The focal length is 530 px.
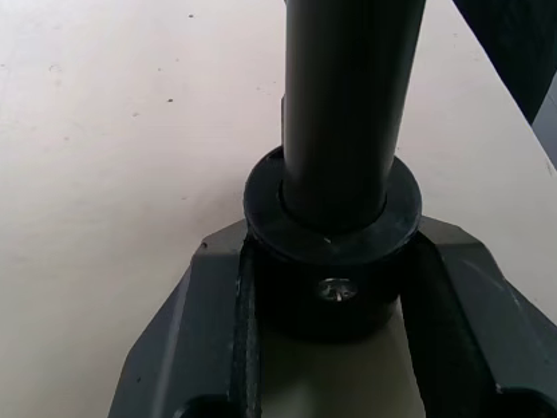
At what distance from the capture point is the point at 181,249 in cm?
10.2

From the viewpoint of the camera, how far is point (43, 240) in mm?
101

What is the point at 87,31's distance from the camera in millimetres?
141

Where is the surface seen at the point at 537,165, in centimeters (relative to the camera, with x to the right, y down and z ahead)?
(6.4, -1.1, 12.8)

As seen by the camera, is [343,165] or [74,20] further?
[74,20]

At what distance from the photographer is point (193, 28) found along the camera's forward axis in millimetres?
145

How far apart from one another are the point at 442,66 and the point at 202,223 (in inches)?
3.52

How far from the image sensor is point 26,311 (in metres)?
0.093

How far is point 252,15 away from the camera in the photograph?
152 mm

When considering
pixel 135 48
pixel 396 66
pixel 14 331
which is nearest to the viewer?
pixel 396 66

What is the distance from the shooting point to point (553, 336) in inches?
2.58

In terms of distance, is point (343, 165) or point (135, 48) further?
point (135, 48)

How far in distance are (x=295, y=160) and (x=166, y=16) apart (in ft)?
0.310

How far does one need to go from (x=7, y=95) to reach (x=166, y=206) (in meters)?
0.053

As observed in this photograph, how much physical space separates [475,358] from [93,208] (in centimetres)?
7.8

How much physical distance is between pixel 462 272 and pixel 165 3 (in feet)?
0.398

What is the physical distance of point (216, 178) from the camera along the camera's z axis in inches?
4.48

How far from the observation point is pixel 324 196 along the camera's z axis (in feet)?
0.247

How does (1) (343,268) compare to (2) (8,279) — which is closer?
(1) (343,268)

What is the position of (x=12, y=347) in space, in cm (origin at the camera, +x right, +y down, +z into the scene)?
(-4.5, 2.3, 8.9)

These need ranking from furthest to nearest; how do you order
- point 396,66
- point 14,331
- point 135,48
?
point 135,48 → point 14,331 → point 396,66

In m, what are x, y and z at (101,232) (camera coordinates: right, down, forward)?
(-0.035, 0.004, 0.103)
